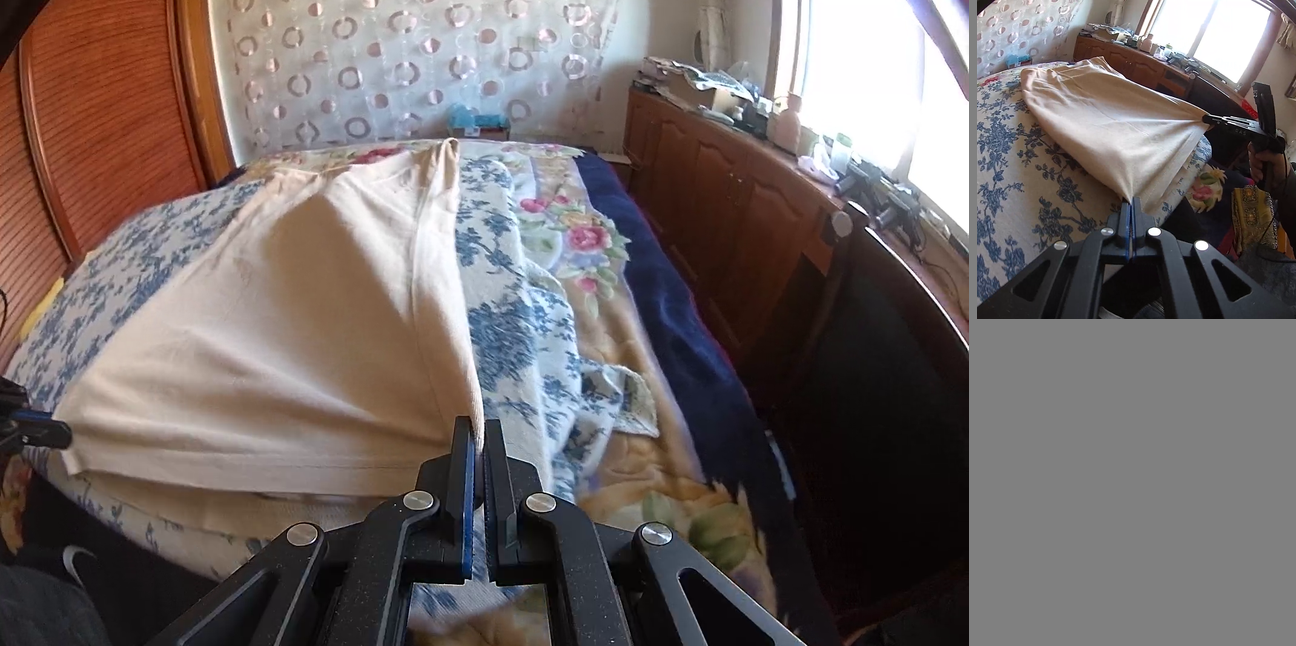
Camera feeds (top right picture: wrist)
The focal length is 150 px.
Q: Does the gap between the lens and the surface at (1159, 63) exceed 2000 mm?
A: no
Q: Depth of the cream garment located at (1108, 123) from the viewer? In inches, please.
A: The depth is 8.5 in.
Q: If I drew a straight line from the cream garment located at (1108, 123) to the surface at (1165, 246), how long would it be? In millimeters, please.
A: Roughly 187 mm.
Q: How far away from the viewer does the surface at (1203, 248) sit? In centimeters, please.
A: It's about 6.1 cm away.
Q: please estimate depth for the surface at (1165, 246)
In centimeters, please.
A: Roughly 6.4 cm.
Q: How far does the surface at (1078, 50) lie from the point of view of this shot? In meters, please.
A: Approximately 1.660 m.
